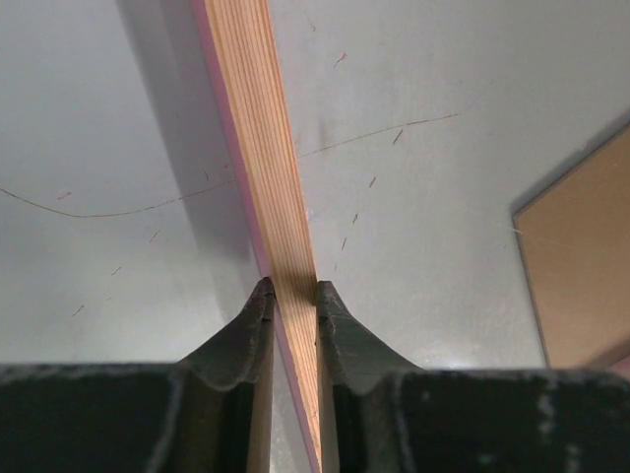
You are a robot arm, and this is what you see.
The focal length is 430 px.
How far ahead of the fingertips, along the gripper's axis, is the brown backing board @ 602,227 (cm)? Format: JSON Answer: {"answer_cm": 7.4}
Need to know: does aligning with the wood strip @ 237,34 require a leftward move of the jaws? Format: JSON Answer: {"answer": true}
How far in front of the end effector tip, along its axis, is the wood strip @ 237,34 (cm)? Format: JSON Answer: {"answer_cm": 3.0}
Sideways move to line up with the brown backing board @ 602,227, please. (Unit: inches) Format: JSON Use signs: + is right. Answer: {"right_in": 6.7}
